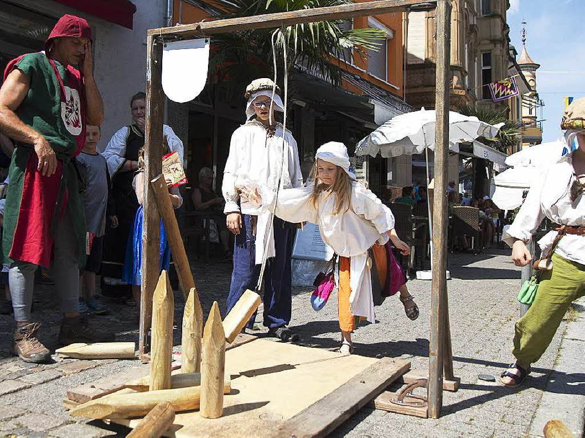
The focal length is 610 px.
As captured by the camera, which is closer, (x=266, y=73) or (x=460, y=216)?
(x=266, y=73)

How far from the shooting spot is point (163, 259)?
16.0ft

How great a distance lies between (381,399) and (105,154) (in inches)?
127

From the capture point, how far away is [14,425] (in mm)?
2703

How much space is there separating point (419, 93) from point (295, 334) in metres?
17.5

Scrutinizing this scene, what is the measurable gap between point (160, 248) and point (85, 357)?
958mm

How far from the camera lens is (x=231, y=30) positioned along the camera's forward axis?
3762 millimetres

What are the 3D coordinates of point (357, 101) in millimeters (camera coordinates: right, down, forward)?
(1175, -2119, 10875)

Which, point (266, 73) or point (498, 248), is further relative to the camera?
point (498, 248)

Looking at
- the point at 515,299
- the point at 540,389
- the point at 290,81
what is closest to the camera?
the point at 540,389

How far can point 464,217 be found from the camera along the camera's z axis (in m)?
12.6

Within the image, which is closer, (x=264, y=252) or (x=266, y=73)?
(x=264, y=252)

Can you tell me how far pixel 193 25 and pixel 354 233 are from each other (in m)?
1.73

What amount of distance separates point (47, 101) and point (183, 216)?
5.36 meters

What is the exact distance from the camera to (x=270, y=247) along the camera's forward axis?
432cm

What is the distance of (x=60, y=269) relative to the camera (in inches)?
156

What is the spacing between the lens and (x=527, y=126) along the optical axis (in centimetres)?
6081

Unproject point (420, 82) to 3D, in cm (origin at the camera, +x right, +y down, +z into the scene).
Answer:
(437, -468, 2070)

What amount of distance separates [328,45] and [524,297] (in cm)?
588

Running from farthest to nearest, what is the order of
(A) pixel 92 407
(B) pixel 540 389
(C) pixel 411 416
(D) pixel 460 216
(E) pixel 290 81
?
(D) pixel 460 216 → (E) pixel 290 81 → (B) pixel 540 389 → (C) pixel 411 416 → (A) pixel 92 407

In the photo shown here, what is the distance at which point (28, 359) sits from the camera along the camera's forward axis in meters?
3.59

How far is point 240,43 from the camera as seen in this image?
8.66m

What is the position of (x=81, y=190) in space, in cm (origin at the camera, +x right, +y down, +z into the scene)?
(-144, -19, 414)
